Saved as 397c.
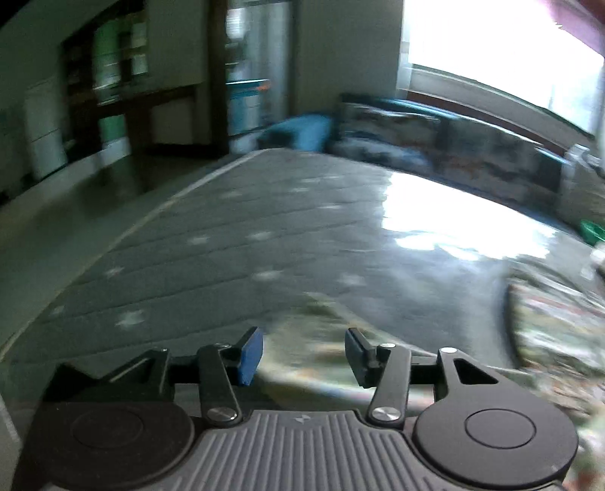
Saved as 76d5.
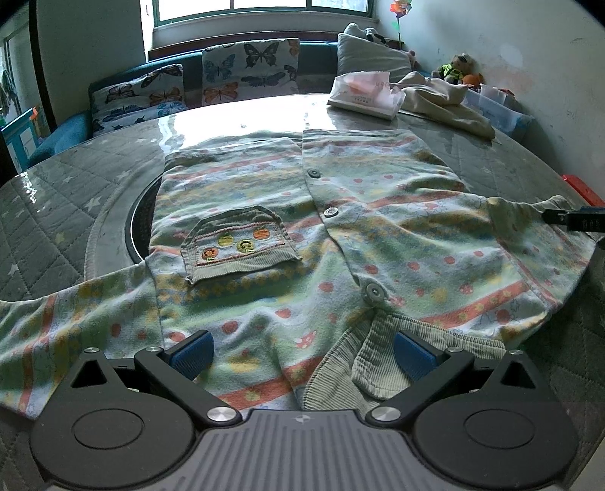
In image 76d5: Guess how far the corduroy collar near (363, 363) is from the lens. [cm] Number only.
13.6

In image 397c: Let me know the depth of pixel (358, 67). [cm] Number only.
155.3

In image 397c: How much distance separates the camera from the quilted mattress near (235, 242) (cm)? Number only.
32.6

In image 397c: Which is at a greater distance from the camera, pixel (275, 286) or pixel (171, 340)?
pixel (275, 286)

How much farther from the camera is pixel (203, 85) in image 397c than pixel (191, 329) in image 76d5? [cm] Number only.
184.7

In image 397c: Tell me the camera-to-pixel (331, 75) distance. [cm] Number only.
165.0

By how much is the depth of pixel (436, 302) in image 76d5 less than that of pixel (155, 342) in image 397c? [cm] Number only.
4.1

